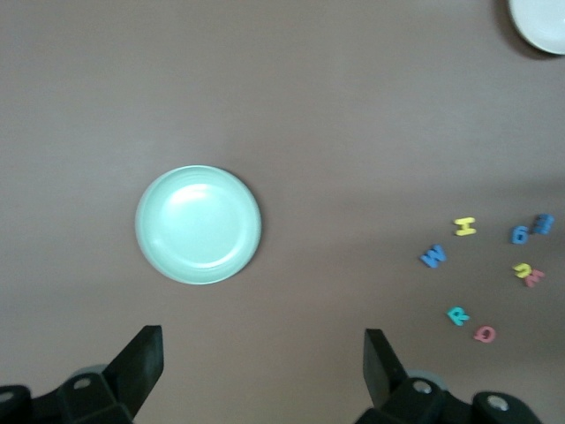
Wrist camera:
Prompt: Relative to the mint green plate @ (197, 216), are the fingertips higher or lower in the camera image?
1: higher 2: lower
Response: 2

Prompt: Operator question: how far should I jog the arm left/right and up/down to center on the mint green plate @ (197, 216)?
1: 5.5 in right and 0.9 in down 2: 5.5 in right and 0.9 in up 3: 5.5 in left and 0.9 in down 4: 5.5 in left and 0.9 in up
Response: 4

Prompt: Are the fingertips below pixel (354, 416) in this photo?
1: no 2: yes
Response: 1

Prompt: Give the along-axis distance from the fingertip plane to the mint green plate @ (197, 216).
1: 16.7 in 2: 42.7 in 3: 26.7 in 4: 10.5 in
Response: 1

